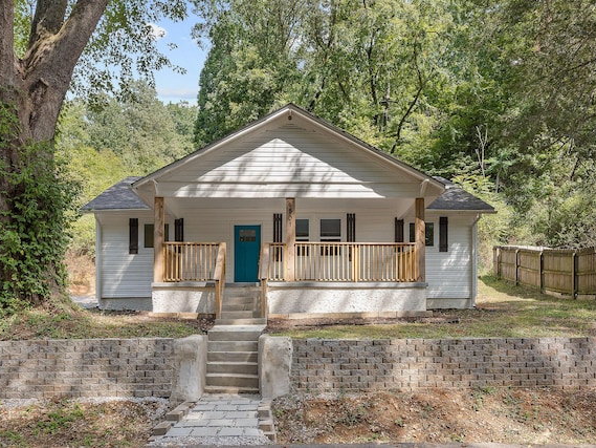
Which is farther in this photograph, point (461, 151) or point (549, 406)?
point (461, 151)

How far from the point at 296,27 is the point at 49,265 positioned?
22.2 metres

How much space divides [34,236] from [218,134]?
21959 mm

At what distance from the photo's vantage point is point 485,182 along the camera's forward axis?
23.0 metres

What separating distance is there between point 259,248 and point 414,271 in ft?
15.8

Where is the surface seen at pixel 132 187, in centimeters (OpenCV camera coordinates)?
(-407, -90, 1123)

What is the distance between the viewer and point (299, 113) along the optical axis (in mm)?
11463

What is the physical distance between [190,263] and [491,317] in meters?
8.11

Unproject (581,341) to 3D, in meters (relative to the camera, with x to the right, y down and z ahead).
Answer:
(4.47, 1.85, 7.34)

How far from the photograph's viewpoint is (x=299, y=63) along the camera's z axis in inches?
1085

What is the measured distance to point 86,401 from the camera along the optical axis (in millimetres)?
6725

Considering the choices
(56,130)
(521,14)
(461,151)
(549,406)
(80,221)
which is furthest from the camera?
(461,151)

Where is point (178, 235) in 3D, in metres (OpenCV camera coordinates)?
(-3.66, 0.35, 14.02)

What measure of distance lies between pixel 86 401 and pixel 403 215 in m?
10.3

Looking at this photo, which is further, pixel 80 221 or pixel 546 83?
pixel 80 221

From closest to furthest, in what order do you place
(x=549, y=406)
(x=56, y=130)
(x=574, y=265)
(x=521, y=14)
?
(x=549, y=406) → (x=56, y=130) → (x=521, y=14) → (x=574, y=265)

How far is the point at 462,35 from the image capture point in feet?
79.4

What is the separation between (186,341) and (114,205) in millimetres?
7895

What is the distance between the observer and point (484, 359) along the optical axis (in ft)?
23.4

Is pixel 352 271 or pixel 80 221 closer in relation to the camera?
pixel 352 271

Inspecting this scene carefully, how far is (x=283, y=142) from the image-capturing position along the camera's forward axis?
1171 cm

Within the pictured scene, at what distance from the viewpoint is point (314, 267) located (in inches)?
477

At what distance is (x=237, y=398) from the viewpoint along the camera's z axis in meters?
7.22
